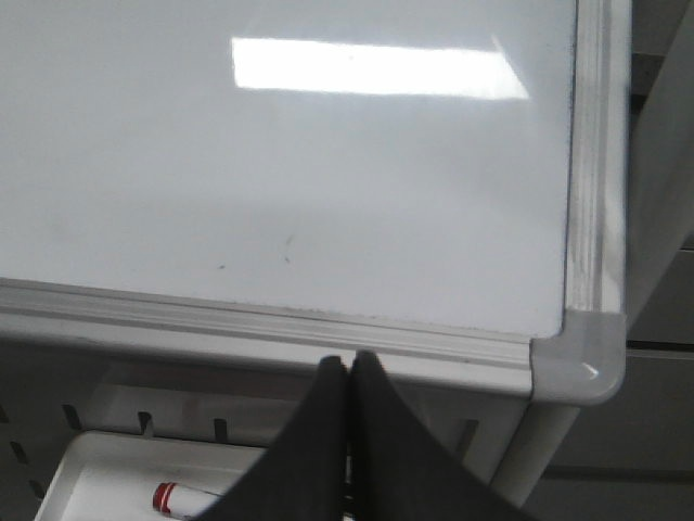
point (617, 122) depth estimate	0.194 metres.
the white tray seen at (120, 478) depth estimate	0.294 metres.
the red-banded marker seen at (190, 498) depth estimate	0.286 metres.
